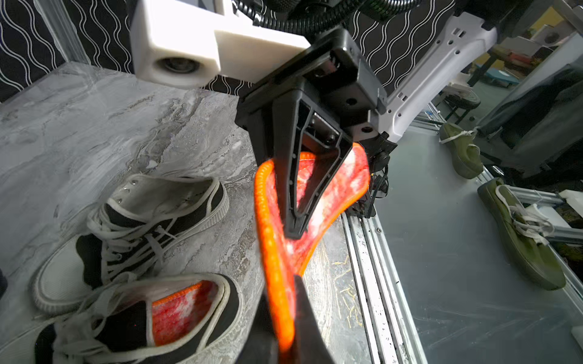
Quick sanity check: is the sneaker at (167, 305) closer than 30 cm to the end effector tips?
yep
